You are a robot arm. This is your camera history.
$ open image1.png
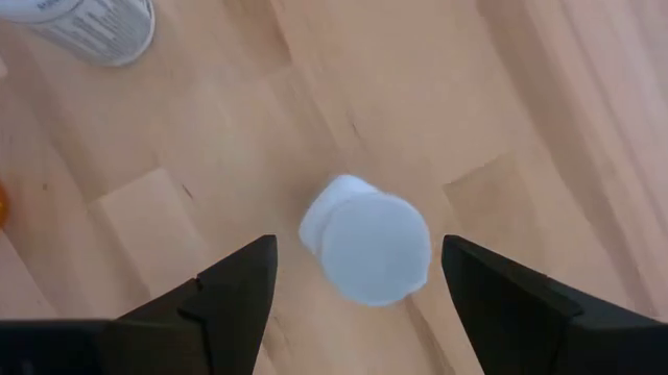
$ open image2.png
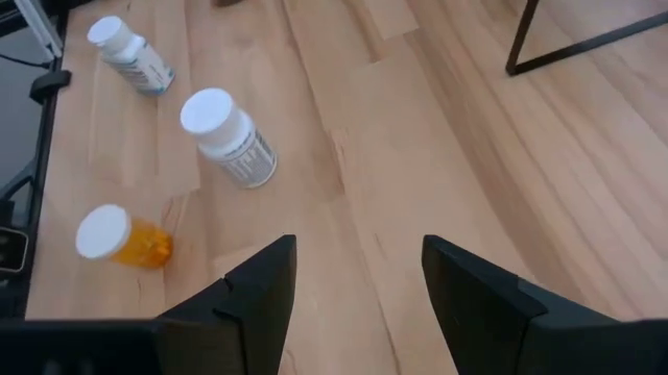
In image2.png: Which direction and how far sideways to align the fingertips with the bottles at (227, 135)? left by 3.6 inches
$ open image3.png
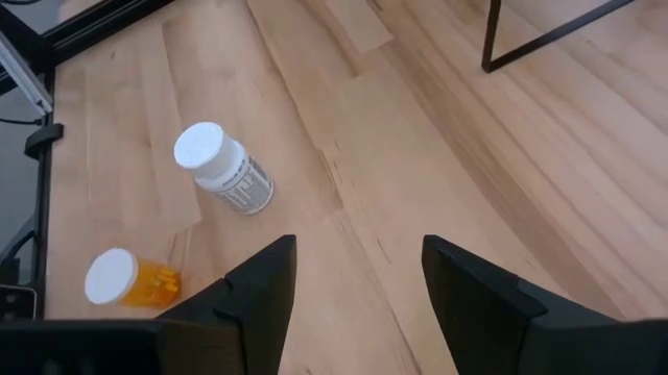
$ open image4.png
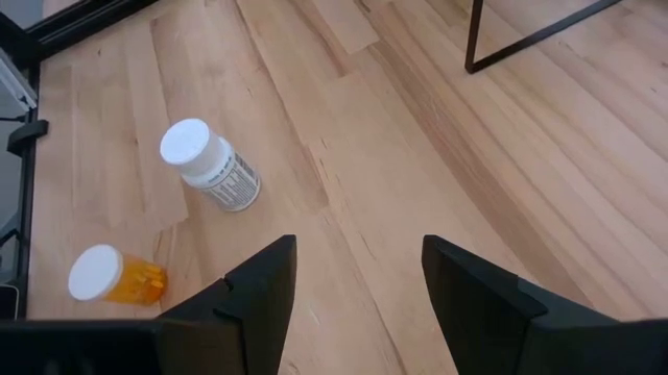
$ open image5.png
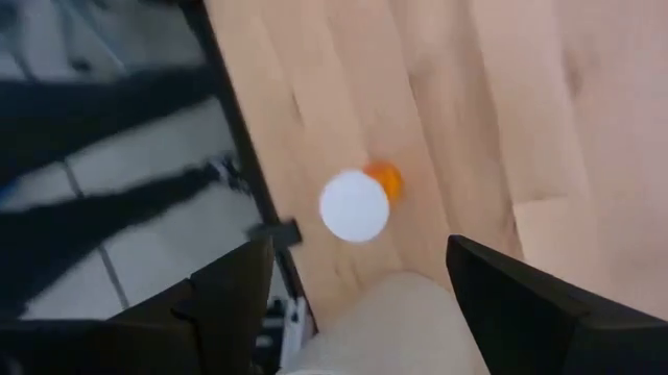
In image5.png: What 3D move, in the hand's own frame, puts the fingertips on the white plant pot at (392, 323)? right by 1.1 inches / down by 3.9 inches / forward by 3.0 inches
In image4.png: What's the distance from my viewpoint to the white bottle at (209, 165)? approximately 10.9 inches
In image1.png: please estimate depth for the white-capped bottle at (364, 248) approximately 4.3 inches
